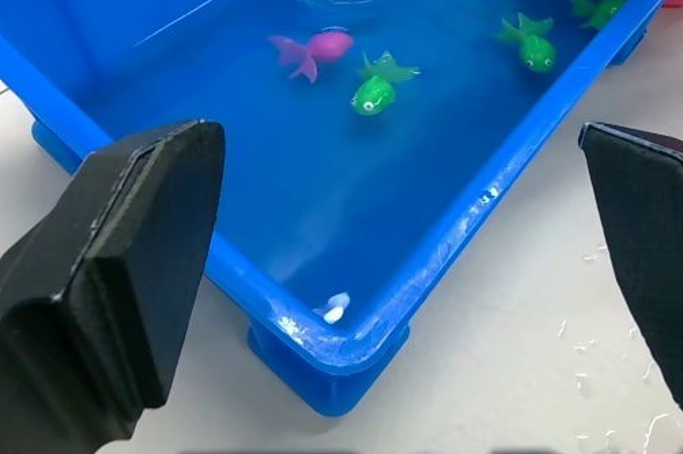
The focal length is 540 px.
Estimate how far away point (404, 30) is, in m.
0.281
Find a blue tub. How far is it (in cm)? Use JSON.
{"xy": [388, 180], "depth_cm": 23.4}
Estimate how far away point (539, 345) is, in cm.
21.1
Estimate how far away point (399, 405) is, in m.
0.194
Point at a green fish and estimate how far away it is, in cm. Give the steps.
Position in the image: (536, 50)
Edges: (498, 38), (553, 46)
Size in pixels = √((553 - 498)² + (46 - 38)²) = 56 px
Physical size ≈ 2.9 cm
Depth = focal length · physical size / size in pixels = 540 · 2.9 / 56 = 28.0 cm
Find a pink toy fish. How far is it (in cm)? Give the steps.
Position in the image: (327, 45)
Edges: (279, 61), (344, 54)
Size in pixels = √((344 - 279)² + (61 - 54)²) = 65 px
Physical size ≈ 3.2 cm
Depth = focal length · physical size / size in pixels = 540 · 3.2 / 65 = 26.6 cm
